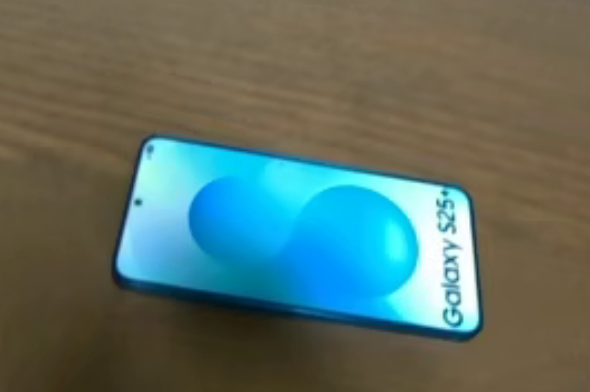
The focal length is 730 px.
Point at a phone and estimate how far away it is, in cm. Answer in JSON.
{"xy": [259, 230], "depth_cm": 31.5}
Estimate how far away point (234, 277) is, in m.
0.301
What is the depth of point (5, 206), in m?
0.312
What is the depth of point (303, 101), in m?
0.375
